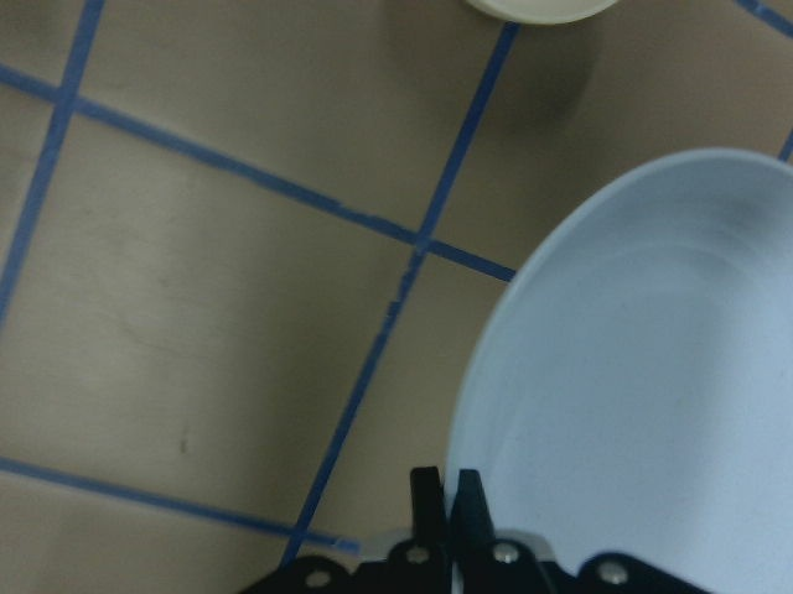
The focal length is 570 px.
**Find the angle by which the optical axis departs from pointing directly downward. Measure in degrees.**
Roughly 18°.

